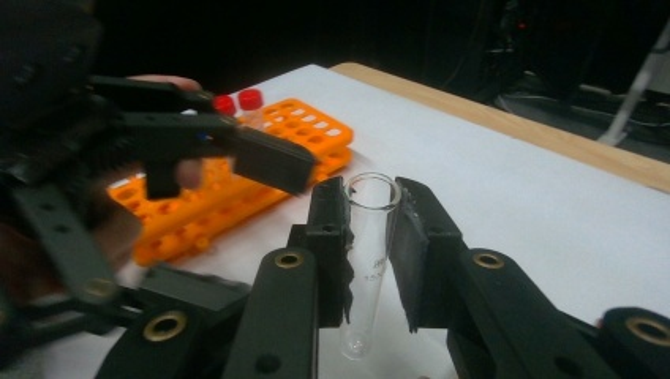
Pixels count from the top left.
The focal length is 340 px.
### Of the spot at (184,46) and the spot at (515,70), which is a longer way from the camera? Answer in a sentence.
The more distant is the spot at (515,70).

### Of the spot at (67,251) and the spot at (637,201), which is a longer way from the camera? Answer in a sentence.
The more distant is the spot at (637,201).

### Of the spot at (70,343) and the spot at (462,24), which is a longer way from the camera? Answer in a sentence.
The more distant is the spot at (462,24).

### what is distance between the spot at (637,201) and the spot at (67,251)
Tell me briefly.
441 mm

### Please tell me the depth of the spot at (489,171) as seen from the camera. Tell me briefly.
380 mm.

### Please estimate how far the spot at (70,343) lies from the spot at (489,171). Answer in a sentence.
It's about 411 mm.

